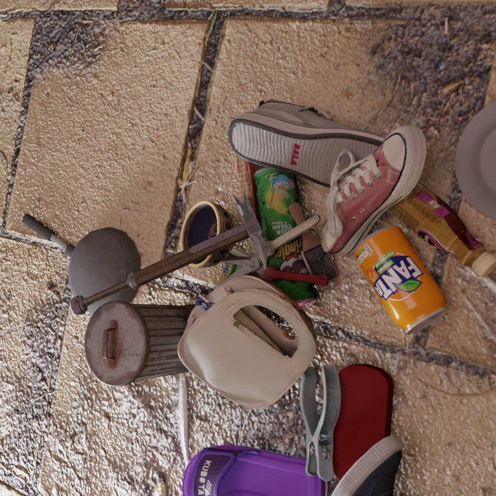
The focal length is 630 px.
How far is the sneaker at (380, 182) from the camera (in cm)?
89.1
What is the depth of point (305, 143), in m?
0.929
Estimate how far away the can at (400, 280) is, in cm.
89.5
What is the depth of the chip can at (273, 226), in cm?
100.3
